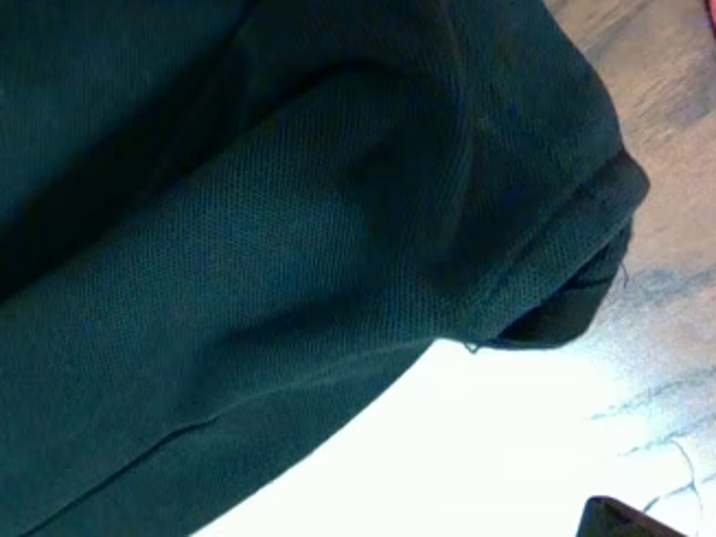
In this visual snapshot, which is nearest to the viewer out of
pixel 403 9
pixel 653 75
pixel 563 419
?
pixel 403 9

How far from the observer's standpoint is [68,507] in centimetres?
18.1

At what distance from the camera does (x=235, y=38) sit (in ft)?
0.51

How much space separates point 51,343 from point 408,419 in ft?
0.30

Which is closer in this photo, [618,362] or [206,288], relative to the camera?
[206,288]

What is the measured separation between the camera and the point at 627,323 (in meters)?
0.18

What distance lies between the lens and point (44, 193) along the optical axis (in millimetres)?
163

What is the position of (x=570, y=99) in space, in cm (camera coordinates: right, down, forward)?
(4.1, -3.3, 15.4)

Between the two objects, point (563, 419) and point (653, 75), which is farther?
point (563, 419)

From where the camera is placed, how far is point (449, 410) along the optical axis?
18.9 centimetres

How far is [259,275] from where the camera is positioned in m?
0.16

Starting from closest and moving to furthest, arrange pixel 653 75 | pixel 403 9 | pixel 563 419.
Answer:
1. pixel 403 9
2. pixel 653 75
3. pixel 563 419

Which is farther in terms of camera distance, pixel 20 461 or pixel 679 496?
pixel 679 496

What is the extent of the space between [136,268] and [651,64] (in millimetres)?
119

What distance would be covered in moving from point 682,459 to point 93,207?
0.16 m

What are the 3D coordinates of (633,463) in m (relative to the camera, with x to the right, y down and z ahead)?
(0.069, 0.050, 0.197)

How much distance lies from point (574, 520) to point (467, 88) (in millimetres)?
121

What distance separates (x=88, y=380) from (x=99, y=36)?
0.266 feet

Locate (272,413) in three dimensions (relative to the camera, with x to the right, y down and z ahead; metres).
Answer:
(-0.022, 0.037, 0.180)

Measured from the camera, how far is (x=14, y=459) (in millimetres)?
171

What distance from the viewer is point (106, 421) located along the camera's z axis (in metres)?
0.17

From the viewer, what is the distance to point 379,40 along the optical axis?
14.8 cm

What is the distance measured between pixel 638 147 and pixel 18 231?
14.5 centimetres
